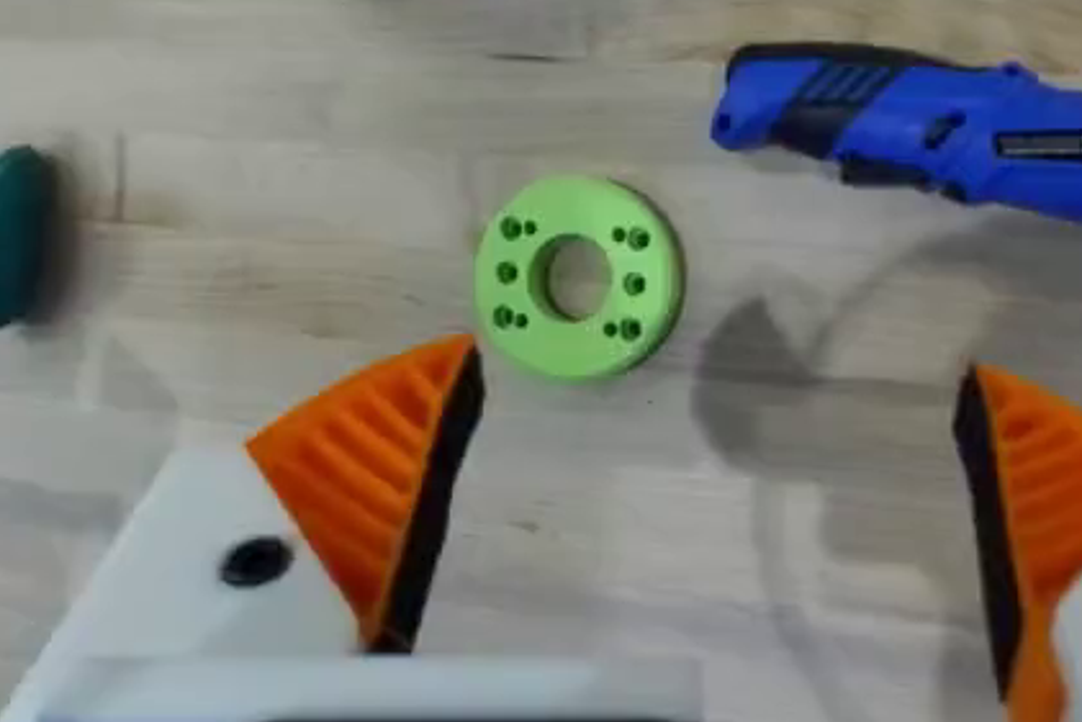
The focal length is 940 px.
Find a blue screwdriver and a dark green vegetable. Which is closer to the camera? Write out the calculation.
Blue screwdriver: at (985, 134), depth: about 34.3 cm
Dark green vegetable: at (3, 242), depth: about 45.9 cm
Comparison: 34.3 < 45.9
Answer: blue screwdriver
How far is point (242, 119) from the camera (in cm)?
46.1
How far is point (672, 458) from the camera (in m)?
0.412
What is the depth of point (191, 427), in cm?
46.7
